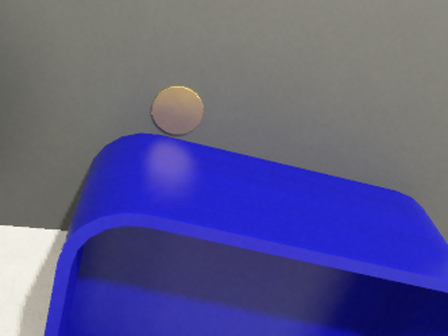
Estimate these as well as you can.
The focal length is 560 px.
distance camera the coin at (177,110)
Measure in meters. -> 0.269 m
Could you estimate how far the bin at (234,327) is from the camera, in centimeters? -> 33.4 cm
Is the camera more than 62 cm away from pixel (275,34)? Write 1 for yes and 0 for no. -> 0
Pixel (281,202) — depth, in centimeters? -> 25.1 cm
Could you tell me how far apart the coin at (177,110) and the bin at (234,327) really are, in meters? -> 0.142 m
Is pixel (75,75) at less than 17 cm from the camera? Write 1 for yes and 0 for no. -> 0
